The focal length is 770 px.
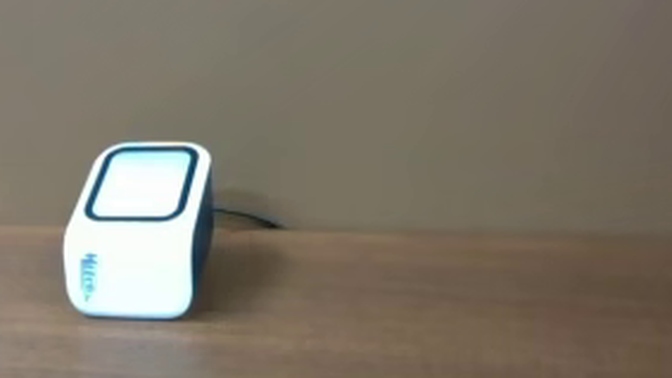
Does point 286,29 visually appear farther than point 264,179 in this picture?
No

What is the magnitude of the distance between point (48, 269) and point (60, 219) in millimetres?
93

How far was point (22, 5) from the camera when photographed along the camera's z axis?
1.963 feet

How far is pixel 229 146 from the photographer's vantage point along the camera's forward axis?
63.1cm

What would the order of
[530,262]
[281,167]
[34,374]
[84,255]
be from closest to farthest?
1. [34,374]
2. [84,255]
3. [530,262]
4. [281,167]

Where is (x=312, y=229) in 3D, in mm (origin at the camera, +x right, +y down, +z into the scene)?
(-22, 34, 646)

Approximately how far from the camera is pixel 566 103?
602 millimetres

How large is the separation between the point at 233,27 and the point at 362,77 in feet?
0.345

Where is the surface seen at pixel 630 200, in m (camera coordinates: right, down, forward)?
(0.221, 0.011, 0.626)

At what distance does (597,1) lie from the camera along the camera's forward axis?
0.575m

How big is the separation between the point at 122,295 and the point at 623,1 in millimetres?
399

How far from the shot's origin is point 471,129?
61.4cm

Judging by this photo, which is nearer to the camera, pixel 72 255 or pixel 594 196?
pixel 72 255

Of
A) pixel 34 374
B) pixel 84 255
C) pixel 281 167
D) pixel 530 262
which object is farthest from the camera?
pixel 281 167

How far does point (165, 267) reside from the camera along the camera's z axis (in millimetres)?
494

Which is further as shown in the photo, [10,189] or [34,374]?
[10,189]

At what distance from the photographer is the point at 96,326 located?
0.499m

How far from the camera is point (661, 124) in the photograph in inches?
23.77

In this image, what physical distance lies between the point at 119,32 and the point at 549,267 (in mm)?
371

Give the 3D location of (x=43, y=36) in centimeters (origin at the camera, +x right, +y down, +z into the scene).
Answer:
(-23.7, -12.4, 60.7)

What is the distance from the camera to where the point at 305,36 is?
0.595m

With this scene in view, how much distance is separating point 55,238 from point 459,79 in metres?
0.354

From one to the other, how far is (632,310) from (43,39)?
47.8cm
